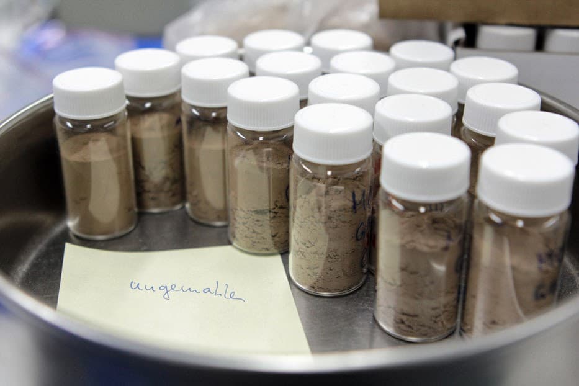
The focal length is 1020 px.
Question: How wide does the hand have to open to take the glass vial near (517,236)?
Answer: About 24 millimeters

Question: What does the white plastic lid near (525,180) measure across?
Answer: About 24 millimeters

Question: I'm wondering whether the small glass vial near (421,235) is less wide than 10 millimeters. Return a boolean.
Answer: False

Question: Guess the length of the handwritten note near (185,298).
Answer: About 74 millimeters

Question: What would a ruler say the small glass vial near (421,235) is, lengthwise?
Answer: About 56 millimeters

